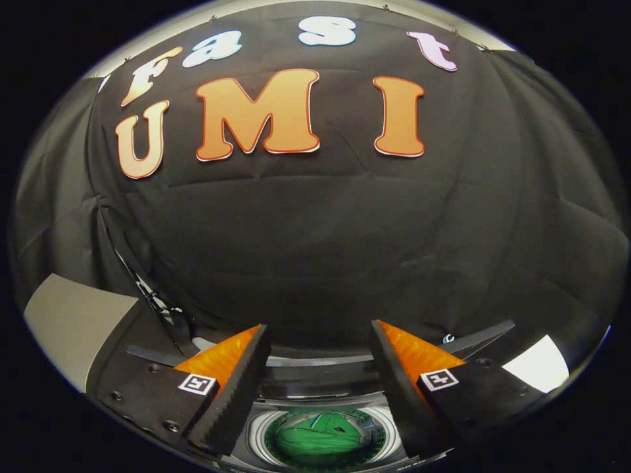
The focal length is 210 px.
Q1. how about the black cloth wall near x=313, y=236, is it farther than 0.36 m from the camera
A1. Yes.

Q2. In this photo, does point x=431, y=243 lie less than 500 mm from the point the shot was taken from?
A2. No.

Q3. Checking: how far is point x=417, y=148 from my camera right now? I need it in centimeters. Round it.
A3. Depth: 57 cm.

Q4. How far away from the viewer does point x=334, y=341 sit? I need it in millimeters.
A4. Roughly 918 mm from the viewpoint.

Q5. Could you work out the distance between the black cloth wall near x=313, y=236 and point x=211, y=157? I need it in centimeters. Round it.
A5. I'd say 45 cm.

